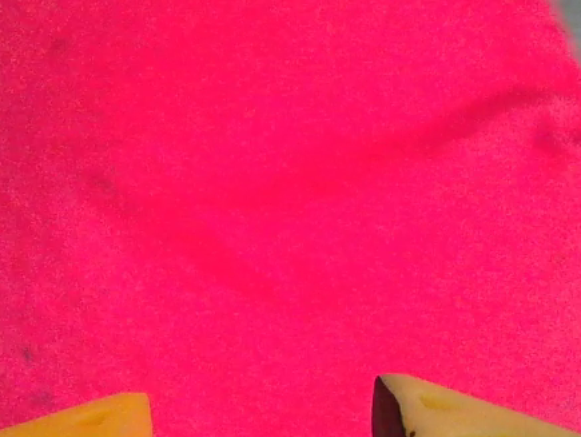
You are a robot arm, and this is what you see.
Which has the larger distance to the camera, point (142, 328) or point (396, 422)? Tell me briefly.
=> point (142, 328)
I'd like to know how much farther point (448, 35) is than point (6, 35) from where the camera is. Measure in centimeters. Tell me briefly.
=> My estimate is 11.3 cm.
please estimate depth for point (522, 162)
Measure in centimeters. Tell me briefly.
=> That's 32.4 cm.
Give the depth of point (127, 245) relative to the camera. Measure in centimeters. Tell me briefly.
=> About 19.2 cm from the camera.
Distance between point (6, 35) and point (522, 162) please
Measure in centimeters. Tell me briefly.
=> It comes to 28.4 cm.
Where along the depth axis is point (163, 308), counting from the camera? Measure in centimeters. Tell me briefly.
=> 20.3 cm.
